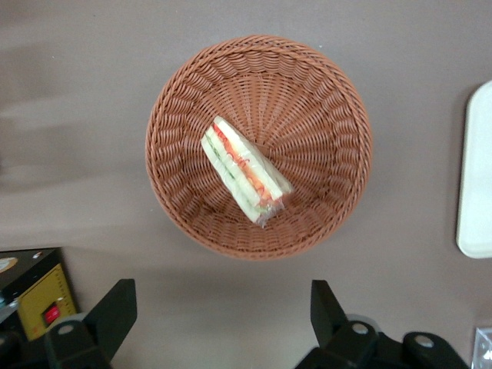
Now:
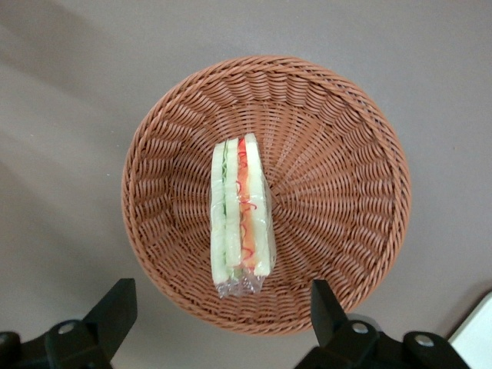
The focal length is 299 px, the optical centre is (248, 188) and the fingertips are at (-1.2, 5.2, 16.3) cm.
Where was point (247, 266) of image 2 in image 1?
[266, 198]
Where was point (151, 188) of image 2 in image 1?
[182, 198]
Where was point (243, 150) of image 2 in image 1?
[218, 131]
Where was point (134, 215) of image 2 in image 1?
[183, 220]
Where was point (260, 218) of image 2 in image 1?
[255, 164]
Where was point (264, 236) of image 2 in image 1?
[264, 173]
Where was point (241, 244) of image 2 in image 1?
[254, 187]
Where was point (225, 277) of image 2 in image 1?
[257, 214]
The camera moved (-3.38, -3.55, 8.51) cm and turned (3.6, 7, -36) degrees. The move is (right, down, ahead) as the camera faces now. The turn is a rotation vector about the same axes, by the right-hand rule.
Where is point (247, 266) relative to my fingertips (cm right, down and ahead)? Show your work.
Same point in image 1: (266, 198)
Lens distortion: small
Without the rotation = (266, 198) rotated by (-3.6, -7, 36) degrees = (217, 213)
Parallax in y = 213 - 266 = -53 px
Pixels from centre = 213 - 188 = 25 px
Depth = (focal length × move down - pixels from centre × move ahead) / parallax = (299 × (-3.55) - 25 × 8.51) / (-53) = (-1061.45 - 212.75) / (-53) = -1274.2 / (-53) = 24.0 cm
Right of the camera = (x - centre x) × depth / focal length = (247 - 248) × 24.0 / 299 = -0.1 cm
Down from the camera = (y - centre y) × depth / focal length = (266 - 188) × 24.0 / 299 = 6.3 cm
Offset = (right, down, depth) - fingertips = (-0.1, 6.3, 24.0) - (-1.2, 5.2, 16.3) = (1.1, 1.1, 7.7) cm
Between the fingers? no
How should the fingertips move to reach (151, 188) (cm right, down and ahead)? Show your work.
Same point in image 1: (182, 198)
Lens distortion: small
Without the rotation = (182, 198) rotated by (-3.6, -7, 36) degrees = (146, 163)
Parallax in y = 163 - 188 = -25 px
Pixels from centre = 163 - 188 = -25 px
Depth = (focal length × move down - pixels from centre × move ahead) / parallax = (299 × (-3.55) - (-25) × 8.51) / (-25) = (-1061.45 - (-212.75)) / (-25) = -848.7 / (-25) = 33.9 cm
Right of the camera = (x - centre x) × depth / focal length = (151 - 248) × 33.9 / 299 = -11.0 cm
Down from the camera = (y - centre y) × depth / focal length = (188 - 188) × 33.9 / 299 = 0.0 cm
Offset = (right, down, depth) - fingertips = (-11.0, 0.0, 33.9) - (-1.2, 5.2, 16.3) = (-9.8, -5.2, 17.6) cm
Between the fingers? no
